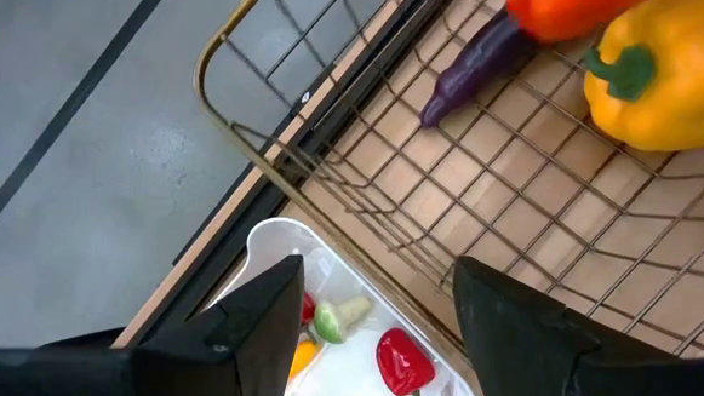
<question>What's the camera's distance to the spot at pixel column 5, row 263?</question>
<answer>1.275 m</answer>
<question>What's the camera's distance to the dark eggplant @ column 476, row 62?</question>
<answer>0.231 m</answer>
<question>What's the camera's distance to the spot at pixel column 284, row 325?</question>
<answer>0.080 m</answer>
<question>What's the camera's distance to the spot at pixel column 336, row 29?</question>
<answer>1.127 m</answer>
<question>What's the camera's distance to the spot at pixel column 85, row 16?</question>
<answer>1.304 m</answer>
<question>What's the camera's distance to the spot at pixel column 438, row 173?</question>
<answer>0.260 m</answer>
